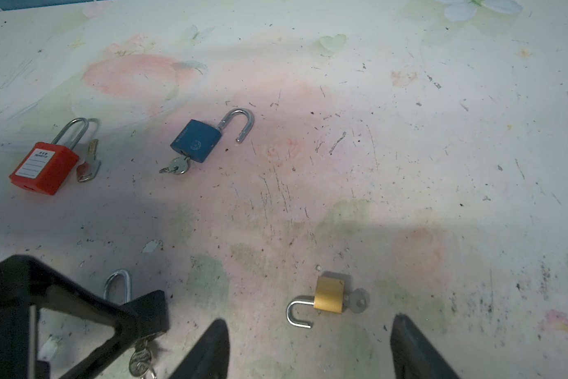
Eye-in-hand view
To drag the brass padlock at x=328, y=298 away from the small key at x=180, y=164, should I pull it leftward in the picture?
no
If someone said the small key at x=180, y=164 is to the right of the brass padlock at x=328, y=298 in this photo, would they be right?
no
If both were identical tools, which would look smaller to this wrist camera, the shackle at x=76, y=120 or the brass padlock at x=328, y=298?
the shackle
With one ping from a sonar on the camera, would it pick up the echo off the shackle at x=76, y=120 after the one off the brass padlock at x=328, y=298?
yes
